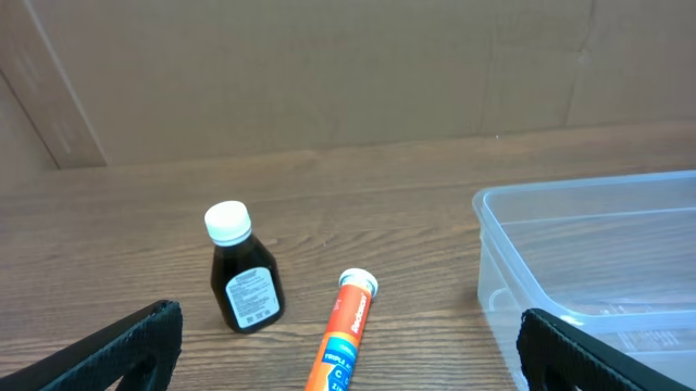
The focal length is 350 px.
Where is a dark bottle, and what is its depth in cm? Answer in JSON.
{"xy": [245, 278], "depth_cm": 26.7}
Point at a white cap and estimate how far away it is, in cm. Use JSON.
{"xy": [228, 222], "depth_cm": 25.2}
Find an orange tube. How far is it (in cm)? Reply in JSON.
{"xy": [337, 356], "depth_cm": 23.9}
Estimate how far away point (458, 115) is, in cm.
59.0
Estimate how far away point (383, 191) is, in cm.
47.6
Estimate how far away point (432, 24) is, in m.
0.52
